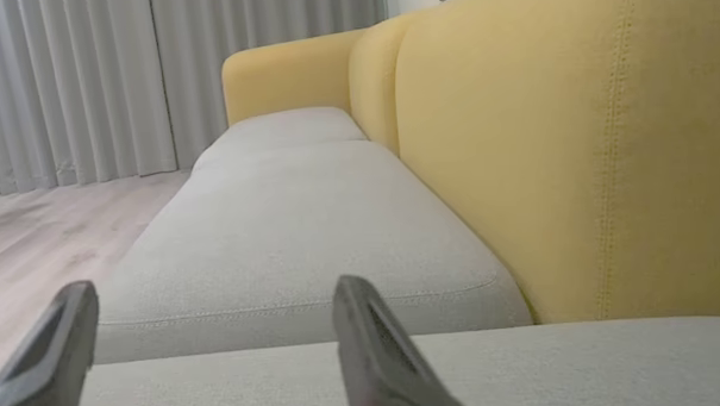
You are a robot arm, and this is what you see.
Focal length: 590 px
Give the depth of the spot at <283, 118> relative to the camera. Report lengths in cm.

around 259.4 centimeters

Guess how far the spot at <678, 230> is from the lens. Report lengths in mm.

around 625 millimeters

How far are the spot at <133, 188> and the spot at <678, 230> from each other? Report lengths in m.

around 3.132 meters

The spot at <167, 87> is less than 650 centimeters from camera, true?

yes

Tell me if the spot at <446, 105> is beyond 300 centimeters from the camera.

no

